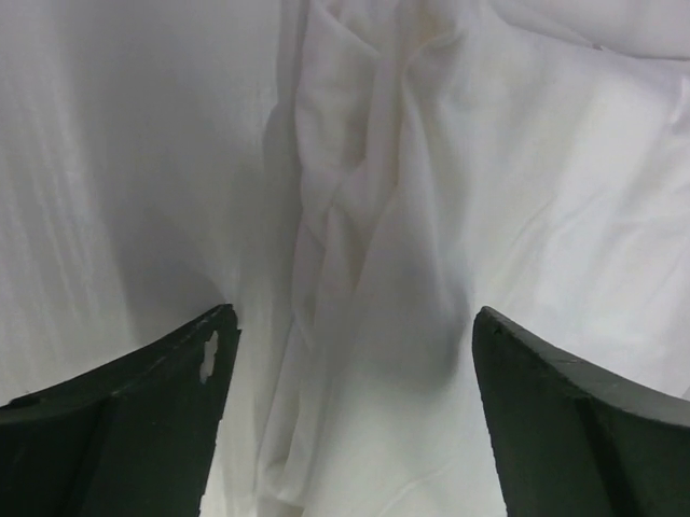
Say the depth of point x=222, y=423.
16.9 centimeters.
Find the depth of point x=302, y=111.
13.6 centimeters.
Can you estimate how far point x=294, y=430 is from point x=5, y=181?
11.8 centimeters.
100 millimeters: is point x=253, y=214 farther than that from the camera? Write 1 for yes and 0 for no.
1
